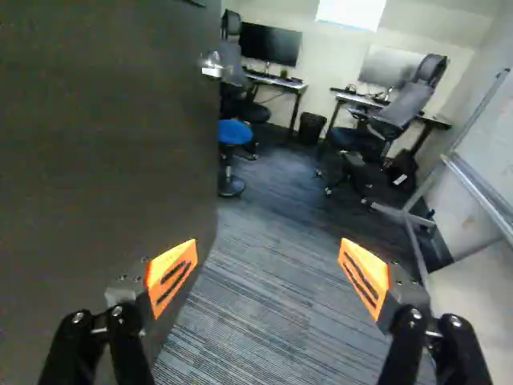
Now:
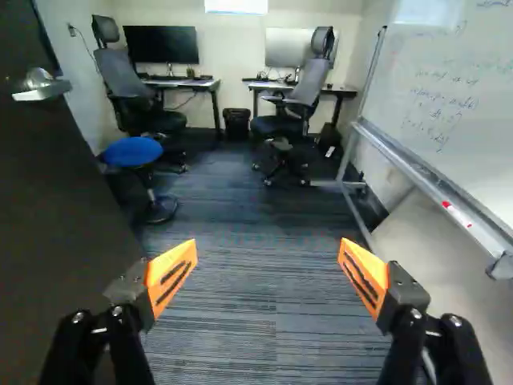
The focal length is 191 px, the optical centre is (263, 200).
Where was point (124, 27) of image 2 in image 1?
[243, 23]
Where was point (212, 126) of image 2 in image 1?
[287, 125]
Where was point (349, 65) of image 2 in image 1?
[450, 96]
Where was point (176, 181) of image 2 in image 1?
[245, 166]
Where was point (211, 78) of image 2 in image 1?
[300, 81]
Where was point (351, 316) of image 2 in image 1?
[385, 343]
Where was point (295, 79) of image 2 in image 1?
[385, 98]
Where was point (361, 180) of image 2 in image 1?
[429, 218]
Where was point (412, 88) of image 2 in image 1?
out of view
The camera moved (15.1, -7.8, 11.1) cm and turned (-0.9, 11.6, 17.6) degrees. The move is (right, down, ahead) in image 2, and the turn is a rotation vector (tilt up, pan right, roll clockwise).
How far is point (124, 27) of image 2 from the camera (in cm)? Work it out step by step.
Same point in image 1: (243, 23)
Lens distortion: too large to triangulate
Depth: about 203.2 cm
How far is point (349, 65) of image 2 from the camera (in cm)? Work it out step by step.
Same point in image 1: (450, 96)
Lens distortion: too large to triangulate
Depth: about 238.0 cm
